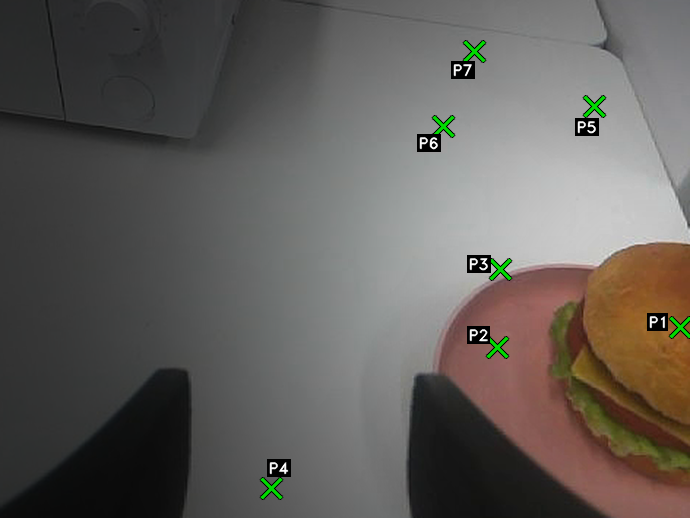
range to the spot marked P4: 14.5in
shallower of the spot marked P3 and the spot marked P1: The spot marked P1
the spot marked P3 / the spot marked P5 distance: 8.2in
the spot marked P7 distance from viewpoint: 25.3in
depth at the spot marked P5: 23.7in
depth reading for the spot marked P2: 16.4in
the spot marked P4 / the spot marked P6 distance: 12.5in
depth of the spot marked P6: 22.4in
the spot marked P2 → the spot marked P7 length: 12.8in
